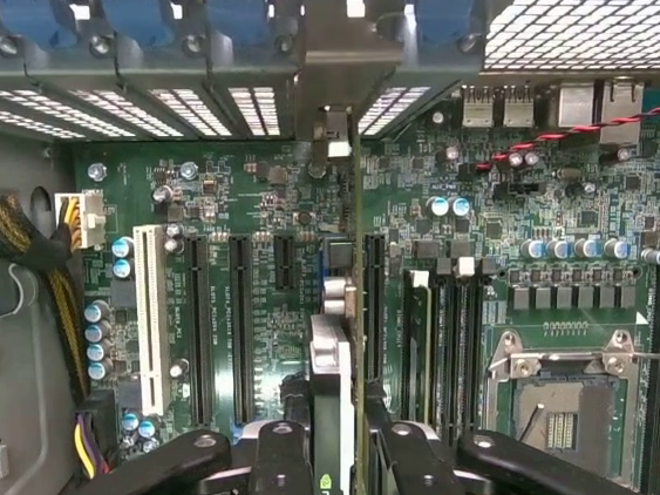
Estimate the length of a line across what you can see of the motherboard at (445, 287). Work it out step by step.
Actual span ≈ 27.6 cm
Edge pixels: (85, 267), (655, 300)
Span in pixels = √((655 − 85)² + (300 − 267)²) = 571 px
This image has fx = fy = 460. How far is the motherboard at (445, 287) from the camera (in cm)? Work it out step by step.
Depth = focal length × actual span ÷ span in pixels = 460 × 27.6 ÷ 571 = 22.2 cm
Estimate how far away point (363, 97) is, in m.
0.128
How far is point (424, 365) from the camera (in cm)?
21.6
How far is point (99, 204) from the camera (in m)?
0.206
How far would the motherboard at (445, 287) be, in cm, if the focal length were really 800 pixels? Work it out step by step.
Depth = focal length × actual span ÷ span in pixels = 800 × 27.6 ÷ 571 = 38.7 cm
